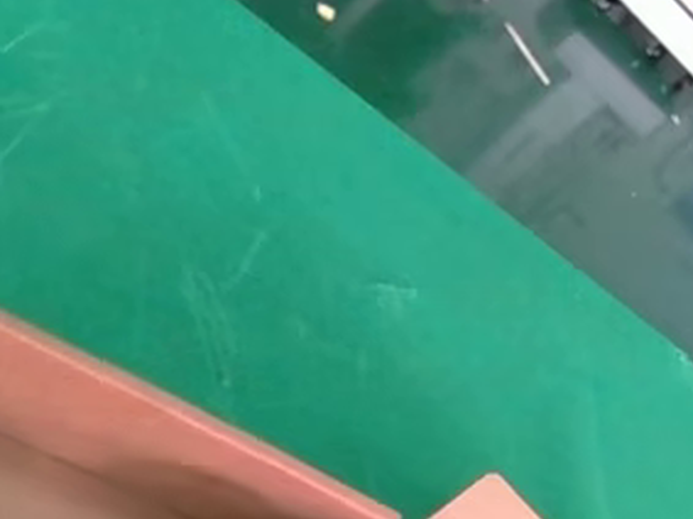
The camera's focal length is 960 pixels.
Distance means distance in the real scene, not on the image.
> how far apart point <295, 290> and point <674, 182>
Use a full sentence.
Point <295, 290> and point <674, 182> sit about 3.10 m from each other.
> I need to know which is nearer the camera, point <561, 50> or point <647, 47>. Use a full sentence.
Measured from the camera, the closer of point <561, 50> and point <647, 47> is point <561, 50>.
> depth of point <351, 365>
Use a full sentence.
The photo places point <351, 365> at a depth of 0.47 m.
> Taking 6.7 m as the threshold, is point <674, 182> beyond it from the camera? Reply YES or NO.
NO
